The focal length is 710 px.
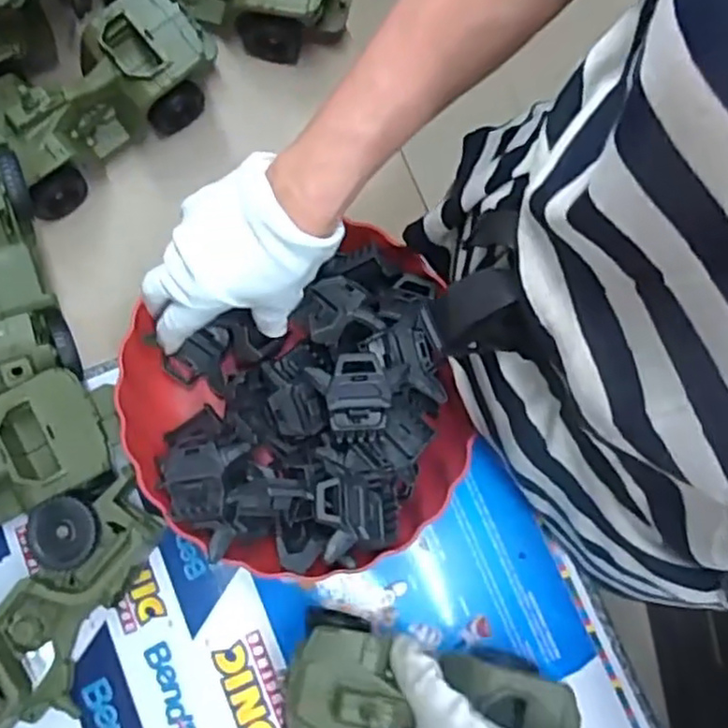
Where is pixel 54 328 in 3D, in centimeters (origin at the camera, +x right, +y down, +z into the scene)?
(-21.2, -2.4, 46.8)

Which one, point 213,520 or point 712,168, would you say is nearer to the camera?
point 712,168

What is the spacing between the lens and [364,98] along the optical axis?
37.0 centimetres

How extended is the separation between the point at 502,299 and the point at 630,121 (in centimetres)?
12.3

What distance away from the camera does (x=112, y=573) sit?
0.426 metres

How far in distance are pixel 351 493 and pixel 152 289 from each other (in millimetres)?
182

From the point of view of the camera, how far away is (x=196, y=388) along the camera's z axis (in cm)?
52.0

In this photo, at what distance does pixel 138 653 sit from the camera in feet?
1.596

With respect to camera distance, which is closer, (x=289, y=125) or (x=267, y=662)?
(x=267, y=662)

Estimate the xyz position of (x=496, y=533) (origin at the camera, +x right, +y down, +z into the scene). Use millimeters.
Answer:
(95, 124, 526)

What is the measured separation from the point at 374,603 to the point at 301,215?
0.925 feet

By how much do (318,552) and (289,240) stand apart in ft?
0.653

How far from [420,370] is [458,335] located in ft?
0.421

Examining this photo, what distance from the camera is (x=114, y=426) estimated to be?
1.589ft

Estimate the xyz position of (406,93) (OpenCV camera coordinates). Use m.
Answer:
(0.021, -0.140, 0.368)

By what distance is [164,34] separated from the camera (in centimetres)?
49.1

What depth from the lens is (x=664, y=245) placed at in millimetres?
236

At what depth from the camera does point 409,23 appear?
14.17 inches

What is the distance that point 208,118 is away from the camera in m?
0.559

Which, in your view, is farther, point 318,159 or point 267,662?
point 267,662

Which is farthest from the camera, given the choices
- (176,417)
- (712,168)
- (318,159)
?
(176,417)

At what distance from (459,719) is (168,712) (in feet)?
0.682

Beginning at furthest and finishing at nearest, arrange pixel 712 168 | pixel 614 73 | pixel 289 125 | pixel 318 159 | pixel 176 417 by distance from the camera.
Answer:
pixel 289 125, pixel 176 417, pixel 318 159, pixel 614 73, pixel 712 168
